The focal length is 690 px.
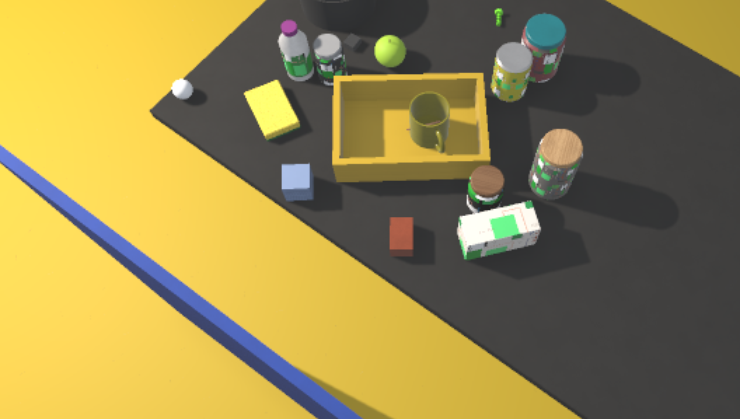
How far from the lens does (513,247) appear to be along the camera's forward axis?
129.8cm

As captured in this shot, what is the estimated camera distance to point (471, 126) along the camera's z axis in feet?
4.669

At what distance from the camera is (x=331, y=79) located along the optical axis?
57.48 inches

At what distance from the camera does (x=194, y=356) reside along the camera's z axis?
2074 millimetres

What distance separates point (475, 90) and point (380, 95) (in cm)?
19.7

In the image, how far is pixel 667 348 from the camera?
3.965ft

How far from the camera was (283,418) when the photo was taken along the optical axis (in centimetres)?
198.0

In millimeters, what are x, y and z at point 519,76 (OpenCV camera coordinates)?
(297, -266, 1360)

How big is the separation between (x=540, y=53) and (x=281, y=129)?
0.542 metres

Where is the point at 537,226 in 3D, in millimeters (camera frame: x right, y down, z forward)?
(308, 30, 1243)

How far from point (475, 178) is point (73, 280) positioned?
144.7 cm

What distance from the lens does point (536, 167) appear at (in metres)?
1.282

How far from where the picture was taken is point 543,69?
1.411m
